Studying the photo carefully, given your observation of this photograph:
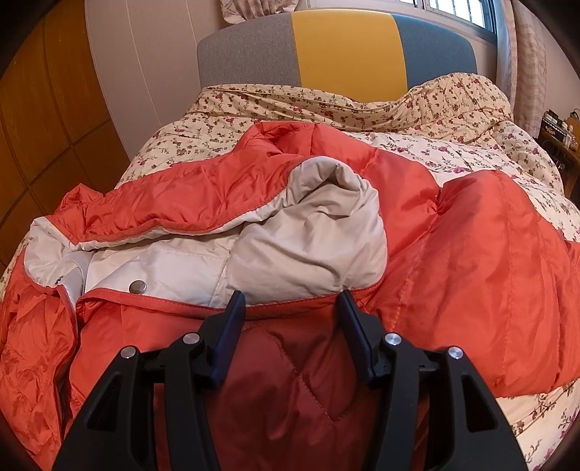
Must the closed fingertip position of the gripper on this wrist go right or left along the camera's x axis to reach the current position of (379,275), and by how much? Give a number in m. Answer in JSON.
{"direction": "right", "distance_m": 0.045}

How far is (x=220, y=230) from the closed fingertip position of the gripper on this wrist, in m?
0.062

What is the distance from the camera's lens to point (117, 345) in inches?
3.60

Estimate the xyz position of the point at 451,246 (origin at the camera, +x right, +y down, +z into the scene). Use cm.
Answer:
(8.3, 0.2, 9.3)

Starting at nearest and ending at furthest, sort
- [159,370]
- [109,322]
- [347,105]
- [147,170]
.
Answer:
[159,370]
[109,322]
[147,170]
[347,105]

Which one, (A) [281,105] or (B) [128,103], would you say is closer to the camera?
(A) [281,105]

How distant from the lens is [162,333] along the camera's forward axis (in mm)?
97

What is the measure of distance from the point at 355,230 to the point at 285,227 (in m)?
0.038

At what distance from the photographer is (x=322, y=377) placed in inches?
3.28

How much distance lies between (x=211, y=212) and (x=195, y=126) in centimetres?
60.2

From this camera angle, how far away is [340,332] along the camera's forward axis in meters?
0.096

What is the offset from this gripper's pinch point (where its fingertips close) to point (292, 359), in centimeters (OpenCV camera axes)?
(0.0, 1.7, -3.8)

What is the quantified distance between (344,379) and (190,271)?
0.101m

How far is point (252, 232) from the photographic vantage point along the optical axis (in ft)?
0.415

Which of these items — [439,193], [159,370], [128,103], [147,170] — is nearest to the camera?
[159,370]

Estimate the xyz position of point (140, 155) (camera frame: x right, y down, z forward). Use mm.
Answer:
(-381, -221, 443)

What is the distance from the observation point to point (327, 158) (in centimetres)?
11.4

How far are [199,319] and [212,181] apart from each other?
96 millimetres

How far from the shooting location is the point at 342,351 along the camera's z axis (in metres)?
0.090

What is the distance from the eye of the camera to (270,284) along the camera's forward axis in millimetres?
111

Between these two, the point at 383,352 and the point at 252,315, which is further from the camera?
the point at 252,315

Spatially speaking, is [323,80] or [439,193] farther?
[323,80]

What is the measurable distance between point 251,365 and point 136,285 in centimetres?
8.6

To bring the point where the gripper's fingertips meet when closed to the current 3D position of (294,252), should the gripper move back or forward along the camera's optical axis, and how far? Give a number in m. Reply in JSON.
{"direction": "back", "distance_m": 0.020}

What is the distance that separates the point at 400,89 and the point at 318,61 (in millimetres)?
294

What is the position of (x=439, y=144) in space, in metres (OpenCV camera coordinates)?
(0.329, -0.216, 0.378)

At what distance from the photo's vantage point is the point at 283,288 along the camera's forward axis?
0.110 m
